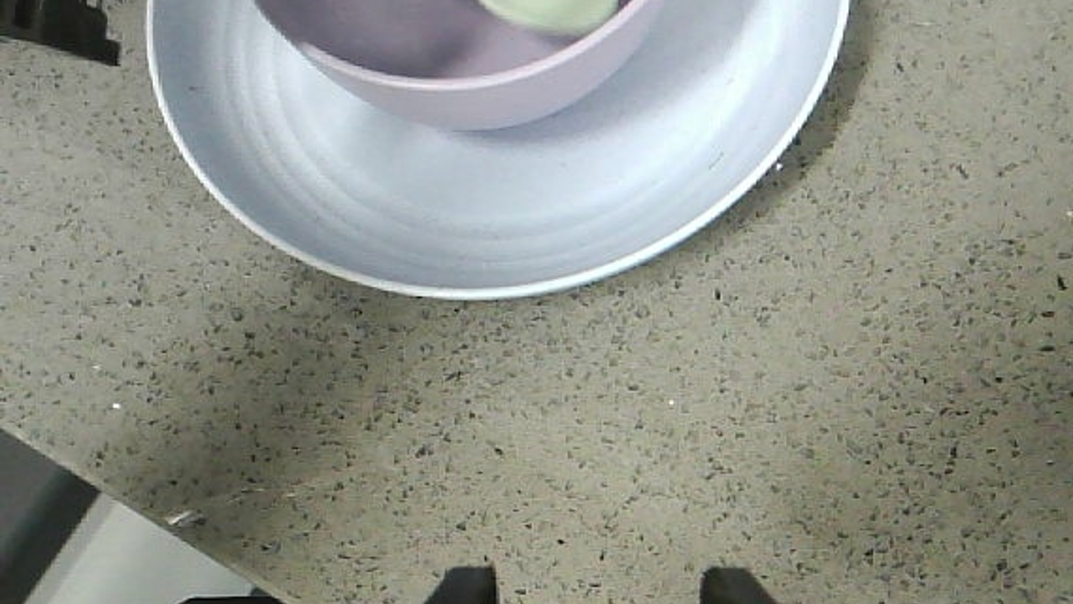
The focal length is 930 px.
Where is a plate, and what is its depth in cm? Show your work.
Location: (568, 189)
Edges: (176, 138), (791, 138)
Span in the image = 791 - 176 = 615 px
Actual span ≈ 18.1 cm
Depth = focal length * actual span / span in the image = 930 * 18.1 / 615 = 27.4 cm
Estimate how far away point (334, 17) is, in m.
0.295
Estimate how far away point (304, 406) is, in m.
0.283
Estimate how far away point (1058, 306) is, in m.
0.276
